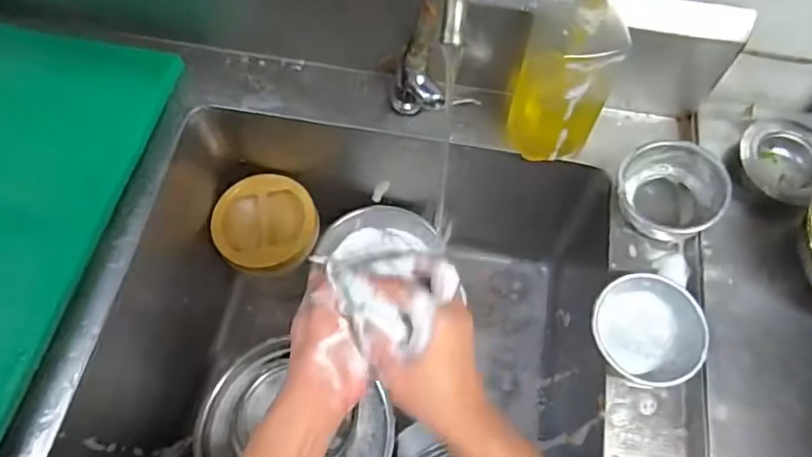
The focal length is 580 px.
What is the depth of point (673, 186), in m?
0.601
